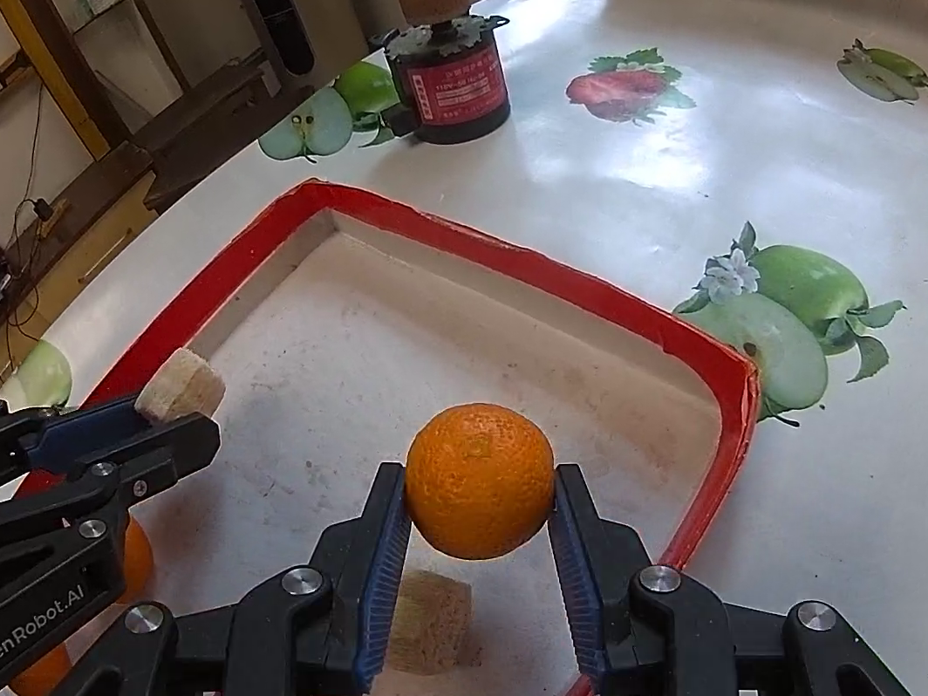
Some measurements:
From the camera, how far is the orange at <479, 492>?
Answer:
Around 10.3 centimeters.
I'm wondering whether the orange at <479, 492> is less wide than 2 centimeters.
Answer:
no
